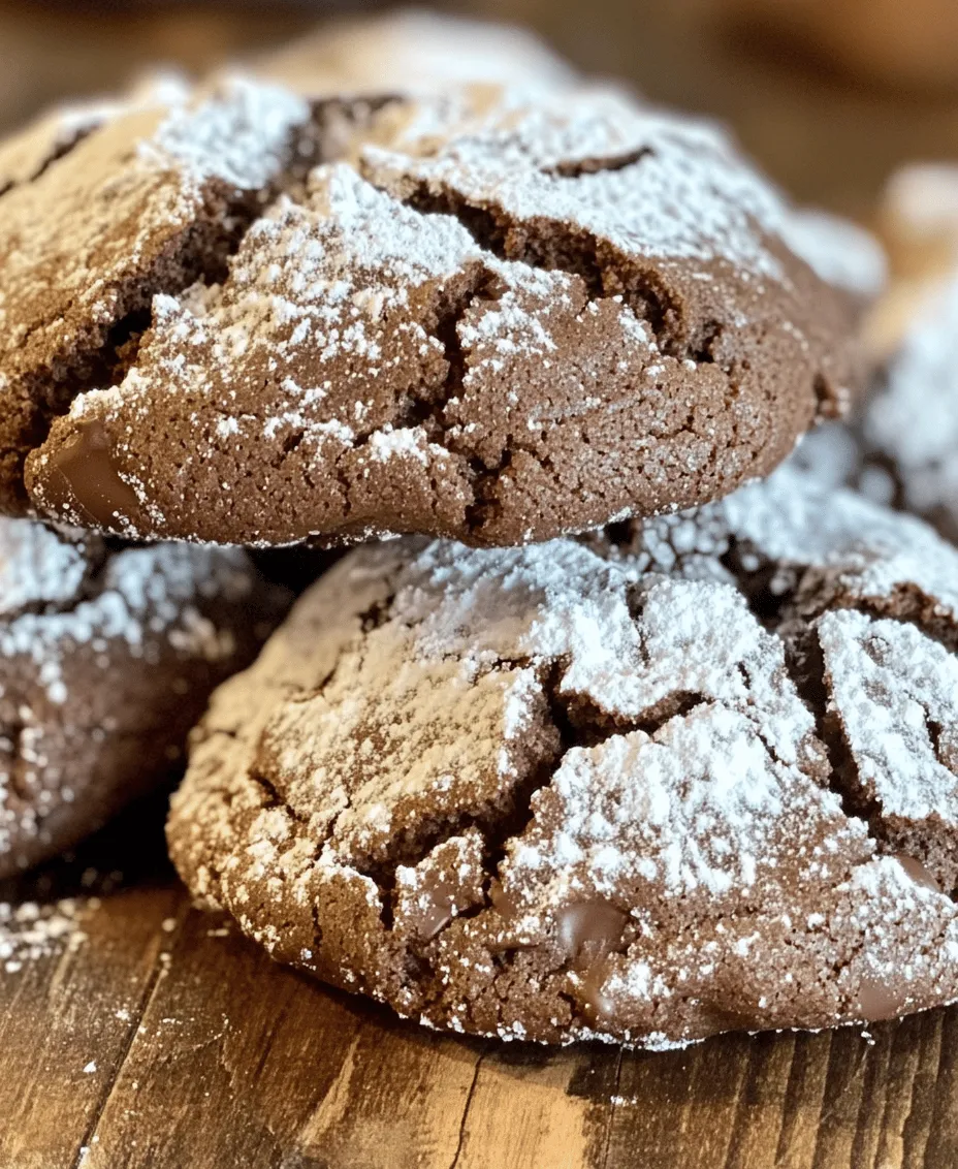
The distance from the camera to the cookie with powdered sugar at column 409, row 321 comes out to 14.1 centimeters.
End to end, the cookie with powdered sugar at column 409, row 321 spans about 6.8 centimeters.
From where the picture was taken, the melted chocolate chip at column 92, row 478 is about 14.2 centimeters away.
